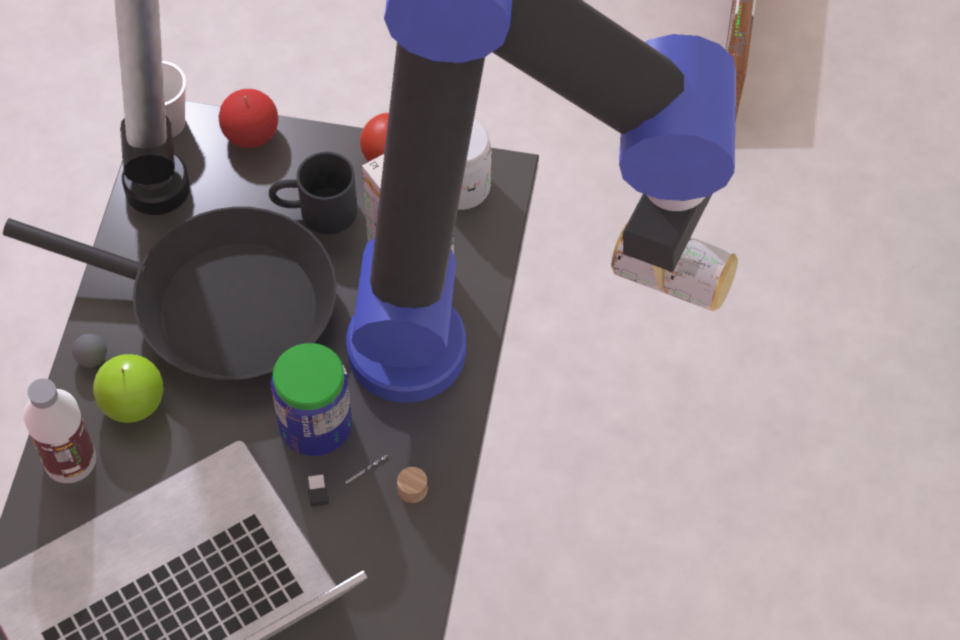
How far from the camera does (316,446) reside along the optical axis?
2068 millimetres

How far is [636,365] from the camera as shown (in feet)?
10.465

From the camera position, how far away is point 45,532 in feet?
6.703

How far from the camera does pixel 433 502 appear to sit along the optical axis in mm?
2067

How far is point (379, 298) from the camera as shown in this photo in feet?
6.588

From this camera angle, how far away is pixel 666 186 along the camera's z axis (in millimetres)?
1717

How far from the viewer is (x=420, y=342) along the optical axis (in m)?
2.027

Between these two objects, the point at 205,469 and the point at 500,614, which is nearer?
the point at 205,469

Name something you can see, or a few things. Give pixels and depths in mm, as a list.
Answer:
- plug [317, 491]: 2060 mm
- mug [322, 192]: 2276 mm

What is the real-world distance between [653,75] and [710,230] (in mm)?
1706

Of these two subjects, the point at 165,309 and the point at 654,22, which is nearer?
the point at 165,309

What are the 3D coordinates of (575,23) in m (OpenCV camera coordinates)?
(0.084, -0.260, 1.602)

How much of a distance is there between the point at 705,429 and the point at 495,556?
43.2 cm

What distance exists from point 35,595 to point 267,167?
2.035 feet

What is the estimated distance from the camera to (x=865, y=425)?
123.43 inches

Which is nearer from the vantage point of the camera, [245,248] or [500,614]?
[245,248]

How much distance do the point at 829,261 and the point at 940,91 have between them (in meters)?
0.462

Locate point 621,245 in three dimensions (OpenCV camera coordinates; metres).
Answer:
(0.150, -0.079, 1.935)
